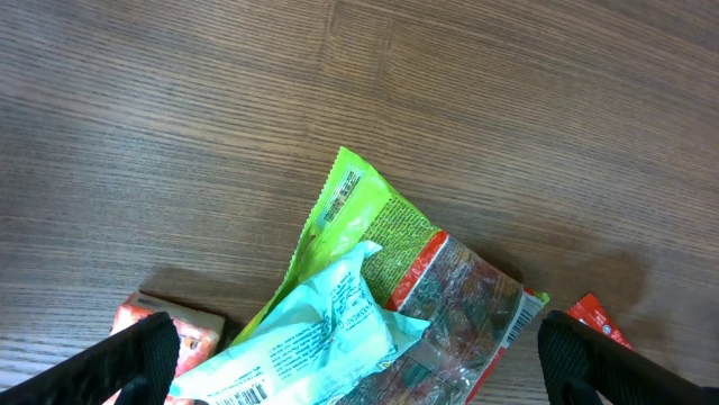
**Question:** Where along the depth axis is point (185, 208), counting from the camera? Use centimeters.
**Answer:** 20.6

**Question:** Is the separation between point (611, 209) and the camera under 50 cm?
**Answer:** yes

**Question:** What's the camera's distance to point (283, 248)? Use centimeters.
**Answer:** 22.0

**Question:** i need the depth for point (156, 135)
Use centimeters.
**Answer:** 19.8

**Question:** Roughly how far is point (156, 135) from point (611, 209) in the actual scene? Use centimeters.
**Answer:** 31.1

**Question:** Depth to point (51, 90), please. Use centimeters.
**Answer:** 18.5

